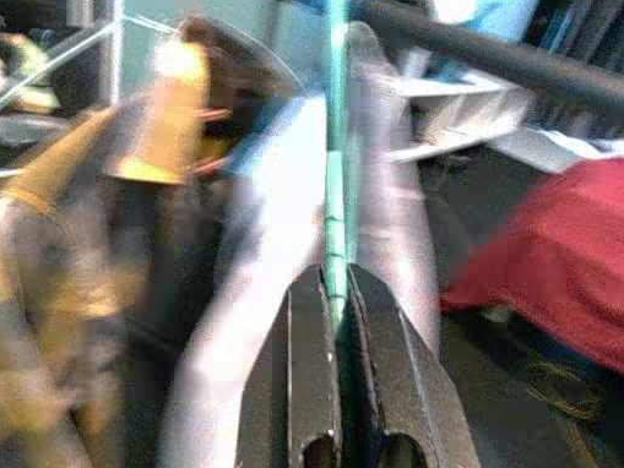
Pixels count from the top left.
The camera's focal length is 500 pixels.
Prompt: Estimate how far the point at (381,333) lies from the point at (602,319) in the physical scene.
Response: 110.4 centimetres

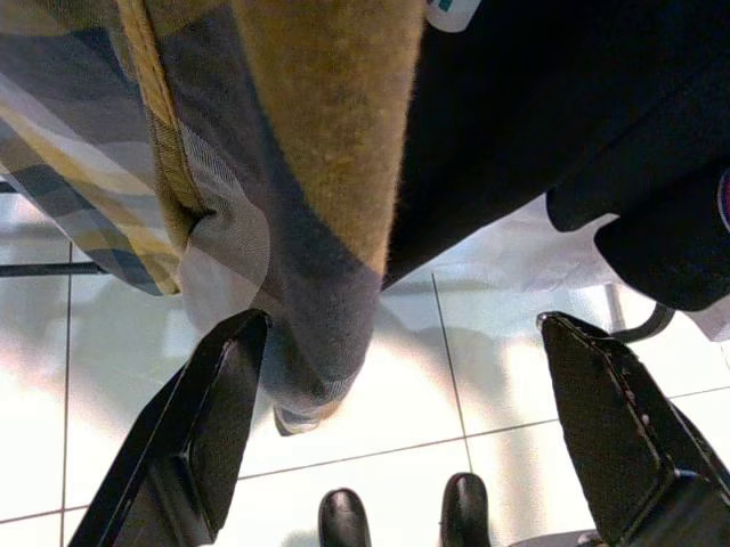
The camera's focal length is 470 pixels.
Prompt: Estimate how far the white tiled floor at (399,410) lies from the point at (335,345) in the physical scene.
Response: 61.9 centimetres

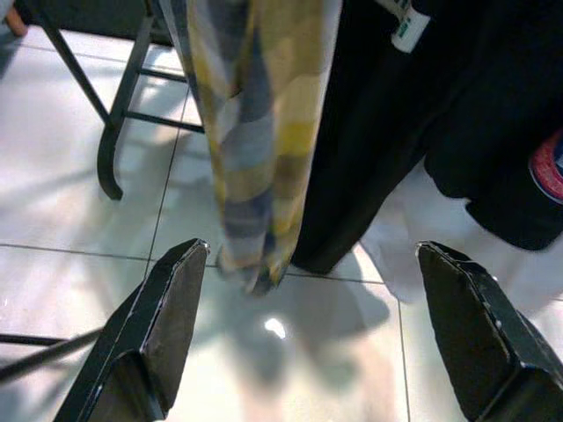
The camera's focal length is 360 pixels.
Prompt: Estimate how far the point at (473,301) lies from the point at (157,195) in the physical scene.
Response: 80.8 centimetres

